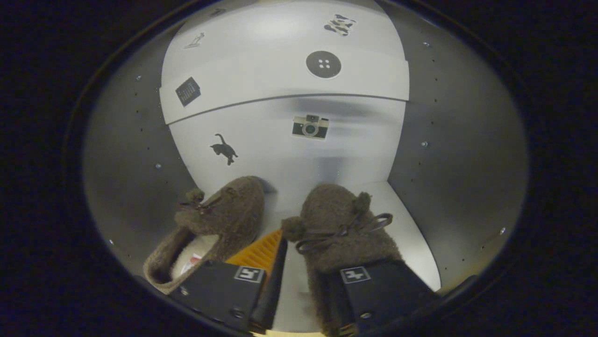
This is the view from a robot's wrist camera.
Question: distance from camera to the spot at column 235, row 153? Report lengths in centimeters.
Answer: About 20.6 centimeters

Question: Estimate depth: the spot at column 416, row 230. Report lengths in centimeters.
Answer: About 15.8 centimeters

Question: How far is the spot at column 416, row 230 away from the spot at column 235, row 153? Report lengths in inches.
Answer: About 11.5 inches

